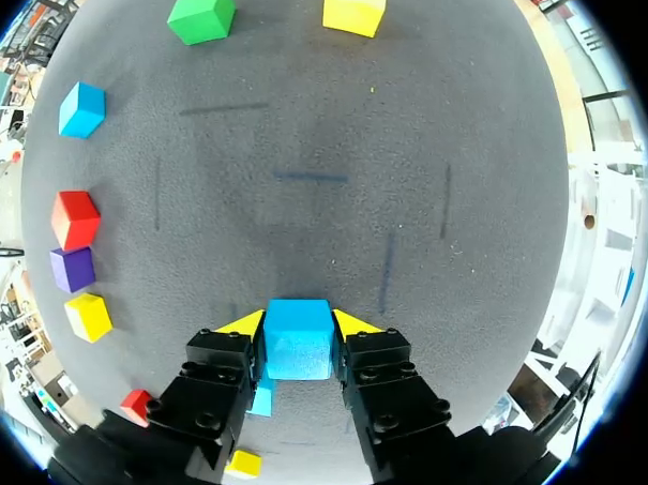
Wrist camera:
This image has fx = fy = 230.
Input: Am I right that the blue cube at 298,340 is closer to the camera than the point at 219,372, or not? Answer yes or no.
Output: no
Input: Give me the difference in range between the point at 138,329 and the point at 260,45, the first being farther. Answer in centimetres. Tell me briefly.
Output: My estimate is 3.1 cm.
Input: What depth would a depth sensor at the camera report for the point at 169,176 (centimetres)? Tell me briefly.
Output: The camera is 10.0 cm from the point at 169,176.
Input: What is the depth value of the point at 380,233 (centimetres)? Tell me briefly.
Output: I'd estimate 11.3 cm.
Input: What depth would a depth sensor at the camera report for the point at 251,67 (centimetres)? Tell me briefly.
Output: Approximately 9.0 cm.
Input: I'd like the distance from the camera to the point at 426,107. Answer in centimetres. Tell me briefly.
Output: It's about 10.0 cm away.
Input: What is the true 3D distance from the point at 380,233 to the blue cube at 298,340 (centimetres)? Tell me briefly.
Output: Roughly 6.5 cm in a straight line.
